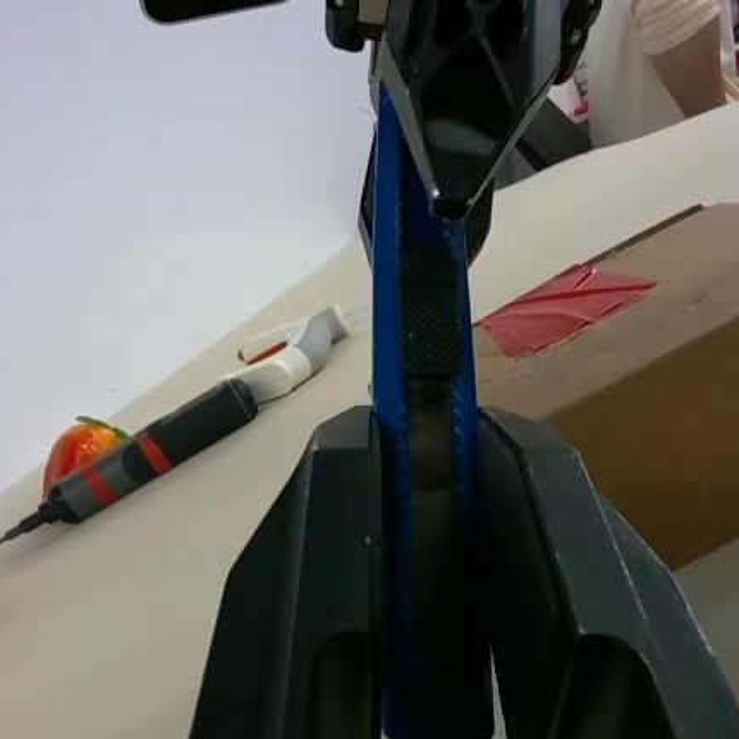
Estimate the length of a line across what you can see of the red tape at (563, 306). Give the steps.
Actual span ≈ 4.8 cm
Endpoints: (495, 344), (621, 275)
Span in the image = √((621 − 495)² + (344 − 275)²) = 144 px
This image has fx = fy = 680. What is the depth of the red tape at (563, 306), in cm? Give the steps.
Depth = focal length × actual span ÷ span in the image = 680 × 4.8 ÷ 144 = 22.7 cm
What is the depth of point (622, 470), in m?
0.160
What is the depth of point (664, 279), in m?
0.197
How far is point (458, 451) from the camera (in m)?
0.085
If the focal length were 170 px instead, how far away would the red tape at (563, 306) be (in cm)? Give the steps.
Depth = focal length × actual span ÷ span in the image = 170 × 4.8 ÷ 144 = 5.7 cm
